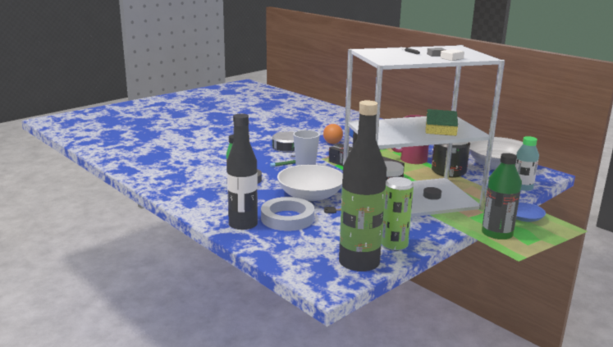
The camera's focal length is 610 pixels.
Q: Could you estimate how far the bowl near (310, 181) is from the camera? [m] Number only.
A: 1.44
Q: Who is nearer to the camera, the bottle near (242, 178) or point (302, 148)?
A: bottle near (242, 178)
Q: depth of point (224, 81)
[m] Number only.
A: 2.80
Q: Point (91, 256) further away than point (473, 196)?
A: yes
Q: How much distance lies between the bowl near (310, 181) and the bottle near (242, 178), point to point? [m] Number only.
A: 0.29
